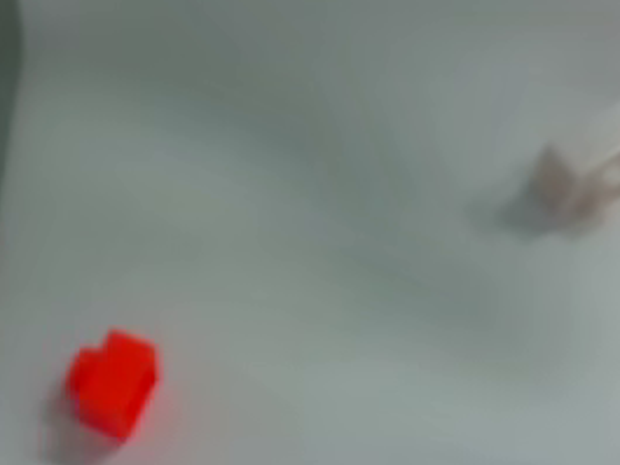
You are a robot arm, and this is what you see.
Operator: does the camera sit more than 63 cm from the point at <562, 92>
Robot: no
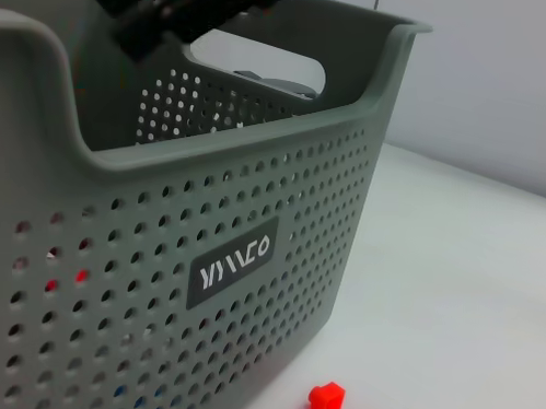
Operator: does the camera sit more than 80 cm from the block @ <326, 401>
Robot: no
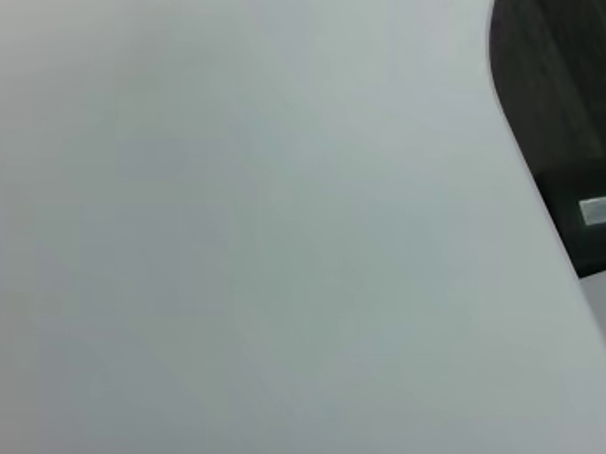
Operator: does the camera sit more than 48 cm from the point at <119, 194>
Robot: no
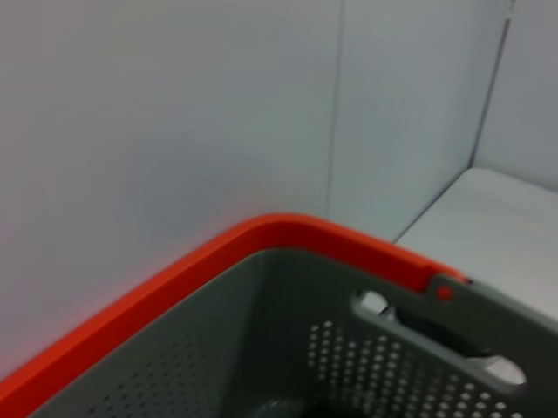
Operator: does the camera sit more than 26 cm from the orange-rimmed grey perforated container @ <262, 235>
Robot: yes
